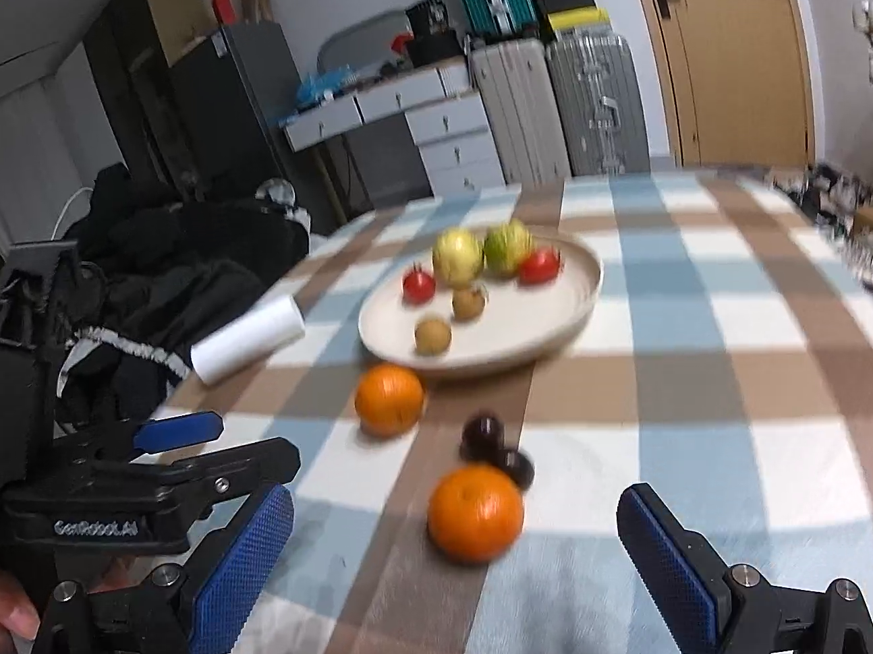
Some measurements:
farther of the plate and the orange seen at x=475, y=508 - The plate
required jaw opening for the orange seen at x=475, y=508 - 4.2 cm
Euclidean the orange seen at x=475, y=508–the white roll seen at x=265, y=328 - 30.6 cm
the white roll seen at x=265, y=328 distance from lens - 37.6 cm
